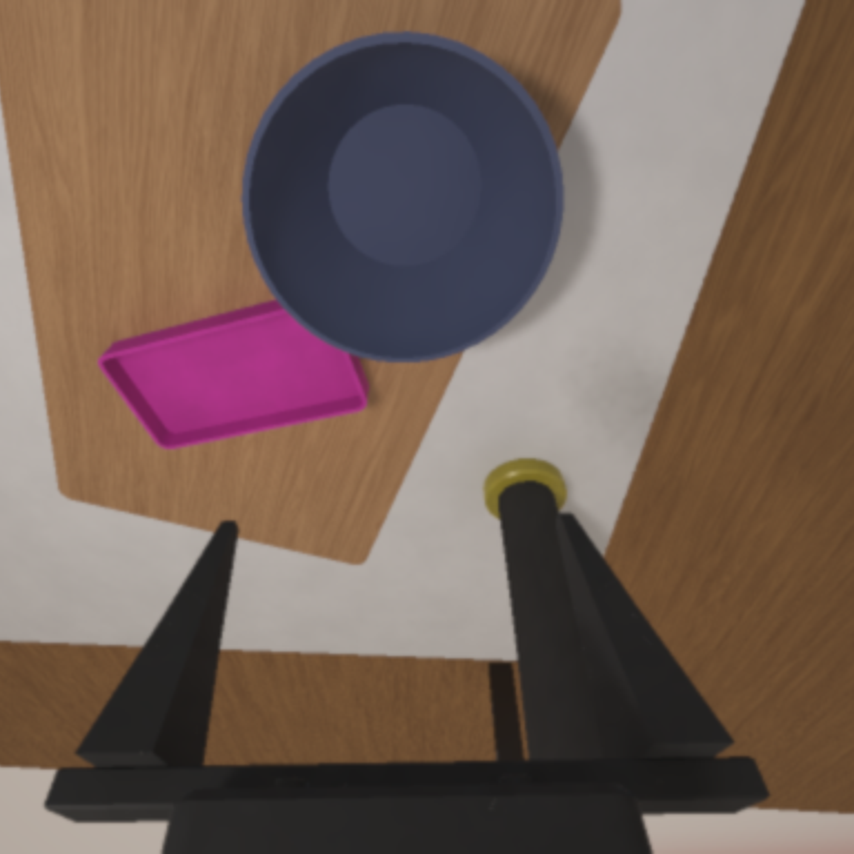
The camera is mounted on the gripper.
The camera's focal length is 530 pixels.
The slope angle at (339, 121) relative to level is 56°.
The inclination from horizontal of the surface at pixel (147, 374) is 0°.
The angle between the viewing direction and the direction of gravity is 40°.
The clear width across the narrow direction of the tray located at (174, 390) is 11.1 cm.
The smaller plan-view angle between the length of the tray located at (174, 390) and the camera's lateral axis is 14°.
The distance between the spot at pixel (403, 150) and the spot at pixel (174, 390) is 31.8 cm.
